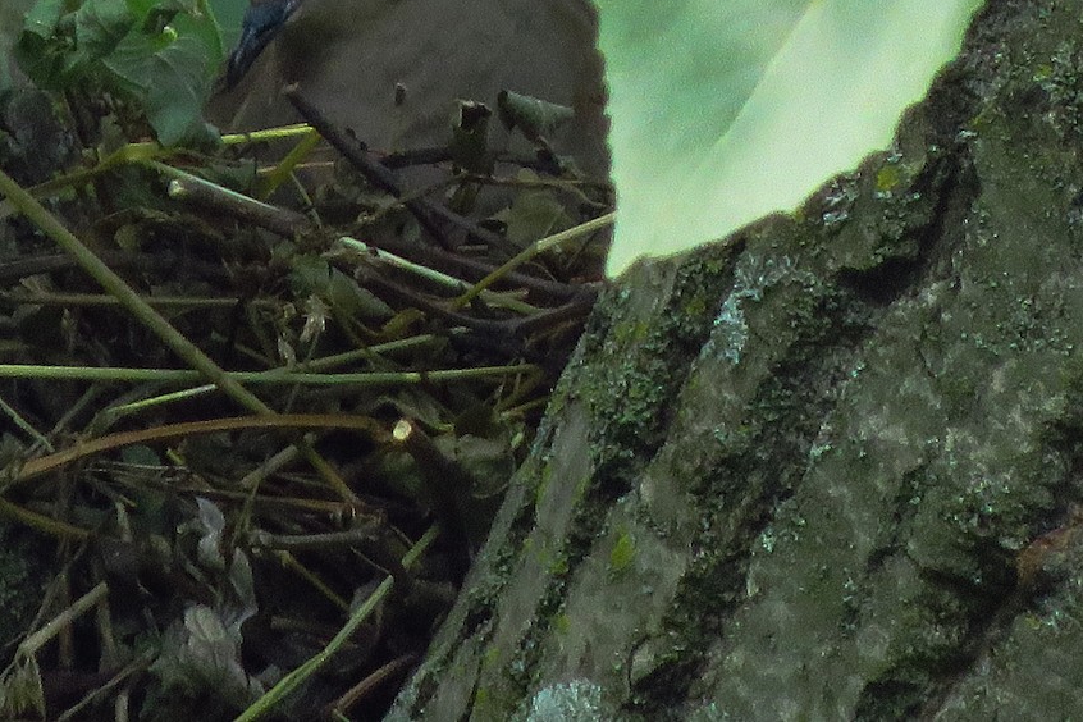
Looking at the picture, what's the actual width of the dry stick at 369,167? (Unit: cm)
0.3
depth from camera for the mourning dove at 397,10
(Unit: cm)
52.6
